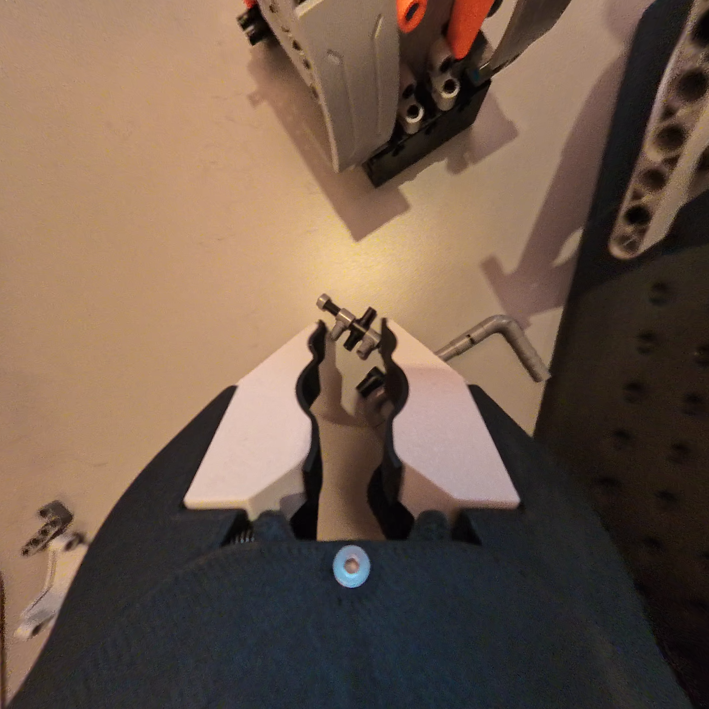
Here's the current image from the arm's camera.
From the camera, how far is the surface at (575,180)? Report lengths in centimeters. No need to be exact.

15 centimeters

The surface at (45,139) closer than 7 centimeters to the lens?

No

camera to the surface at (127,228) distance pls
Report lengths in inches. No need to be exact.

6 inches

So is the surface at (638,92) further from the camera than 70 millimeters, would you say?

Yes

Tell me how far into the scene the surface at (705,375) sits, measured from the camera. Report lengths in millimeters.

128 millimeters

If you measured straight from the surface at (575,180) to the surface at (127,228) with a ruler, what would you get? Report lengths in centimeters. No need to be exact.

23 centimeters

